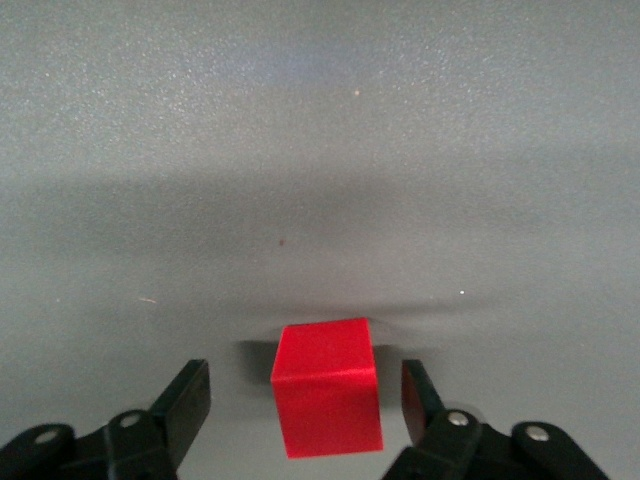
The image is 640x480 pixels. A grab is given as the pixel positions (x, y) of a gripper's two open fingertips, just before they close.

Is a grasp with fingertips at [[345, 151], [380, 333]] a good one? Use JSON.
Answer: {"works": false, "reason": "finger_hits_object"}

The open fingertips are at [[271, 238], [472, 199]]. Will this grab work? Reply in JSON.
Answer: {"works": false, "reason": "misses"}

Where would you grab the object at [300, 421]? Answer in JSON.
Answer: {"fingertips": [[256, 376], [398, 361]]}

